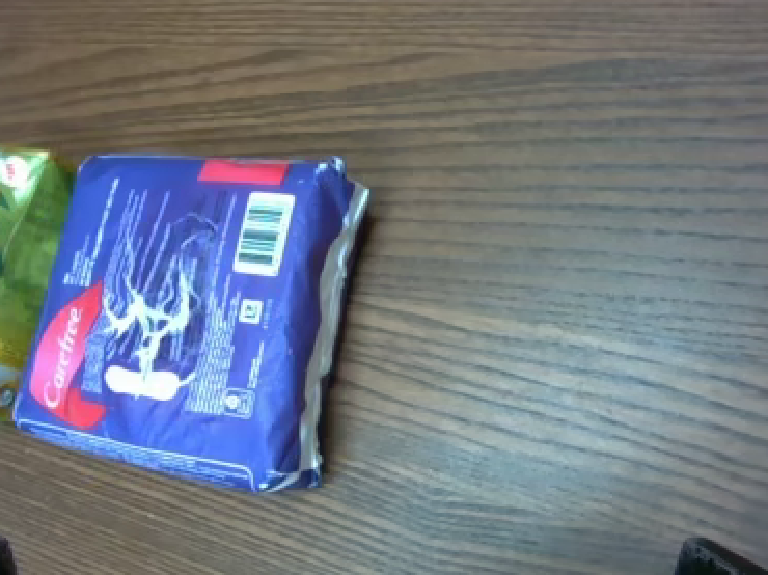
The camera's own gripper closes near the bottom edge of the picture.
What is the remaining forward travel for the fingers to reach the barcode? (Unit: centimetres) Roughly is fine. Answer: 18 cm
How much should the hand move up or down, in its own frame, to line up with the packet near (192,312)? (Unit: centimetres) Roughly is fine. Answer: Down by 3 cm
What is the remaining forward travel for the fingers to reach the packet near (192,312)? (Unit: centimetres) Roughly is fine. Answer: 16 cm
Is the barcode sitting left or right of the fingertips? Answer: Left
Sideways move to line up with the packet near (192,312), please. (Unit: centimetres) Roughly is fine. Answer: Left by 6 cm
